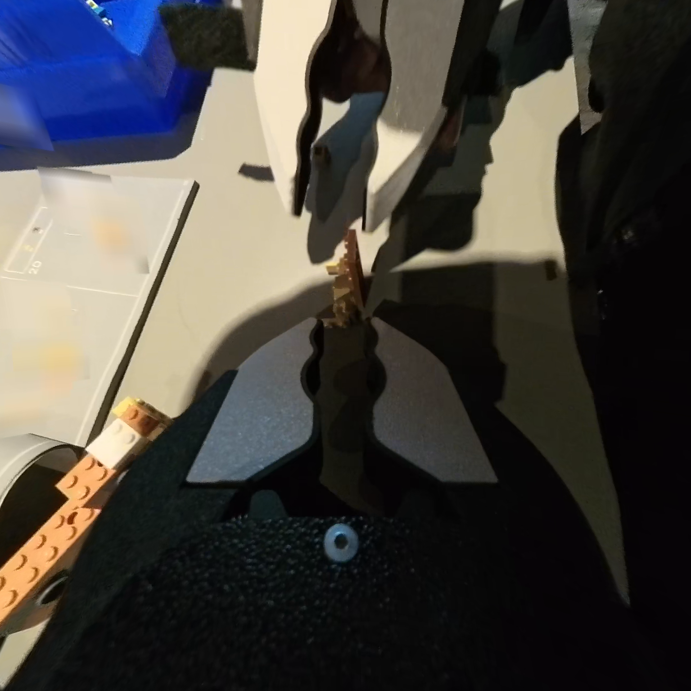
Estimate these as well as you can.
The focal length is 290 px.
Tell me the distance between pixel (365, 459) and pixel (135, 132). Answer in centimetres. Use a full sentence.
Pixel (135, 132) lies at a distance from pixel (365, 459) of about 30.7cm.

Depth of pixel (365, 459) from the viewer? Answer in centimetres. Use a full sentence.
Relative to the camera, pixel (365, 459) sits at a depth of 7.6cm.

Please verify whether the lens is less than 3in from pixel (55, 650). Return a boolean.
true

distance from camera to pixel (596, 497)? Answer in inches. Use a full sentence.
The camera is separated from pixel (596, 497) by 4.9in.

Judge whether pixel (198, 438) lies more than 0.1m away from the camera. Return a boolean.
false

